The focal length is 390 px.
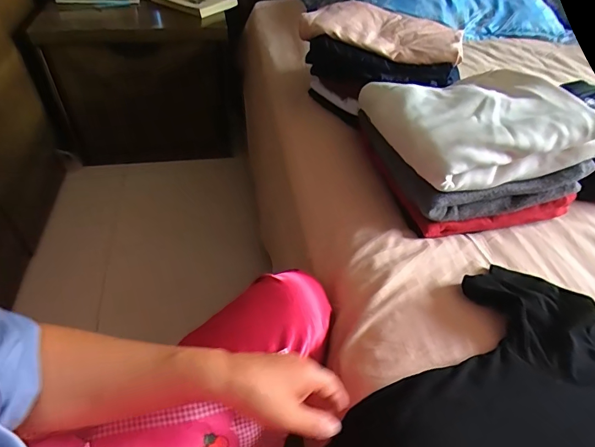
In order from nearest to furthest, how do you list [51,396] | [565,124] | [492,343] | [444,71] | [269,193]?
[51,396], [492,343], [565,124], [444,71], [269,193]

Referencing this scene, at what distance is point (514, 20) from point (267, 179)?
0.998 m

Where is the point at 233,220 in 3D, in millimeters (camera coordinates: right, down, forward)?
(-305, -12, 1827)

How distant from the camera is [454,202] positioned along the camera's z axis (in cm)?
54.8

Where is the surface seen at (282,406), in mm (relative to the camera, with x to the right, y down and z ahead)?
(-14, 163, 347)

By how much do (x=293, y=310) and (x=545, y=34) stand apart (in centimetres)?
115.5

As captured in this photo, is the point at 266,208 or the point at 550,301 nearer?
the point at 550,301

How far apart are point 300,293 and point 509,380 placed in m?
0.247

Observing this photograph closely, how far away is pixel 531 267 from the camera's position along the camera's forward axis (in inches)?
21.77

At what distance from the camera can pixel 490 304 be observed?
0.486 metres

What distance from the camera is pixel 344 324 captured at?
502mm

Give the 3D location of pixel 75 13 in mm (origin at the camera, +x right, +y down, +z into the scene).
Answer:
(-663, -626, 1145)

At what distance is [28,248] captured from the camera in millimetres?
1081

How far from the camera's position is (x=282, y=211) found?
173.5 centimetres

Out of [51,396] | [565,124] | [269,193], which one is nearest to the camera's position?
[51,396]

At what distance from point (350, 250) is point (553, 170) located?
0.301 metres

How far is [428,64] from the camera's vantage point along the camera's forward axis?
0.706 metres

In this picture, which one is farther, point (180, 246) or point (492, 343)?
point (180, 246)

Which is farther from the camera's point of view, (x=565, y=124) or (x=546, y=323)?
(x=565, y=124)

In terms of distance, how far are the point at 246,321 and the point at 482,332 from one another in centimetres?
28.3

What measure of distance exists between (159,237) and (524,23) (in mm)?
1661

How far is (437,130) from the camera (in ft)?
1.743

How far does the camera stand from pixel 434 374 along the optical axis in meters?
0.429
